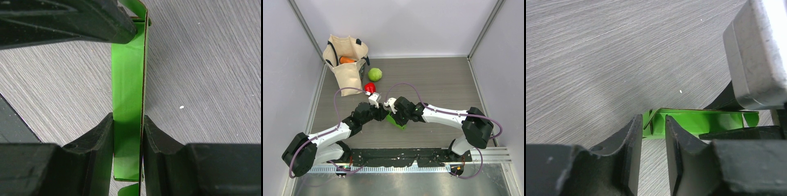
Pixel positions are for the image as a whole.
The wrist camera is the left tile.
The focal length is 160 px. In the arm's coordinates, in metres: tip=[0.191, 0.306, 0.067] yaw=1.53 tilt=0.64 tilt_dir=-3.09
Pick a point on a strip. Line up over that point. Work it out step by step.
Strip: at (128, 69)
Spot straight below the gripper: (128, 117)
Error right in the picture: about 0.003 m
Error up in the picture: about 0.046 m
Picture right, in the arm's axes = (cos(yaw), sin(yaw)) = (cos(1.53), sin(1.53)) = (0.041, 0.999)
Picture up, in the arm's axes = (-sin(yaw), cos(yaw)) = (-0.999, 0.041)
Move = error right * picture right + error up * picture up = 0.003 * (0.041, 0.999) + 0.046 * (-0.999, 0.041) = (-0.046, 0.005) m
Target = tip + move = (0.191, 0.306) + (-0.046, 0.005) = (0.145, 0.311) m
Distance to move = sqrt((-0.046)^2 + 0.005^2) = 0.046 m
Lined up already (within 0.02 m)? 0.046 >= 0.02, so no
